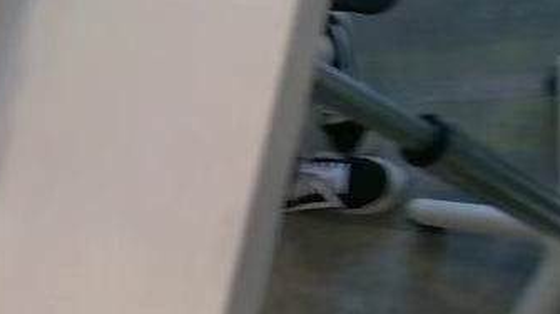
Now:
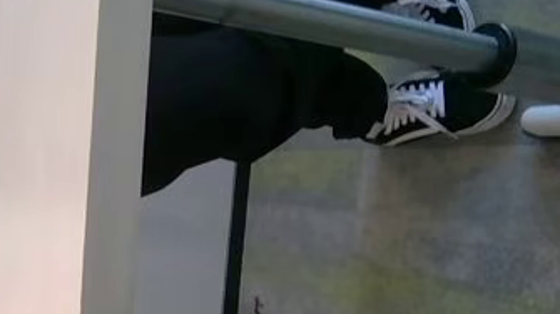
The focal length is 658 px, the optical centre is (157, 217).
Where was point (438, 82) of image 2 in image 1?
[345, 164]
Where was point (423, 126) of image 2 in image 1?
[322, 199]
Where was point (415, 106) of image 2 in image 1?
[321, 180]
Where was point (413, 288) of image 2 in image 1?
out of view
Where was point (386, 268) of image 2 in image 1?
out of view
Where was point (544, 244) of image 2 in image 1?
out of view
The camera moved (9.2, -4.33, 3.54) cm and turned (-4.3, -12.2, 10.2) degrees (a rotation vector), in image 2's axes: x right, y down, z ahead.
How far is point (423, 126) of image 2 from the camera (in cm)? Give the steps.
Match in image 1: (322, 199)
Lens distortion: small
Without the rotation = (322, 199) rotated by (4.3, 12.2, -10.2) degrees = (472, 101)
Parallax in x = 472 - 423 = 49 px
Pixels from centre = 472 - 157 = 315 px
Depth = (focal length × move right - pixels from centre × move ahead) / parallax = (658 × 9.2 - 315 × 3.54) / 49 = (6053.6 - 1115.1) / 49 = 4938.5 / 49 = 100.8 cm
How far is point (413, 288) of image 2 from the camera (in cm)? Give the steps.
Match in image 1: out of view, so can't triangulate
Depth ≈ 110.1 cm
